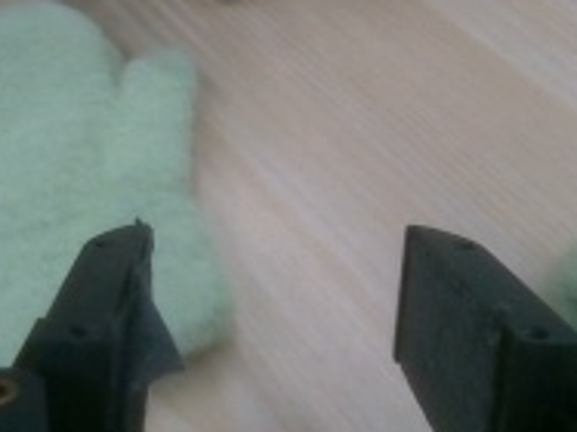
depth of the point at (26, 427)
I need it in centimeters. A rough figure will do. 6 centimeters
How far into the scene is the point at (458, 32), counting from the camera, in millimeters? 207 millimeters
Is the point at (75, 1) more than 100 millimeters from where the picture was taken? Yes
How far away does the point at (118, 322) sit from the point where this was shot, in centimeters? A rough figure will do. 7 centimeters
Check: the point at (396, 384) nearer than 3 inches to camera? No
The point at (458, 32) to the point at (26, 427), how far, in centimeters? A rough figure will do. 18 centimeters
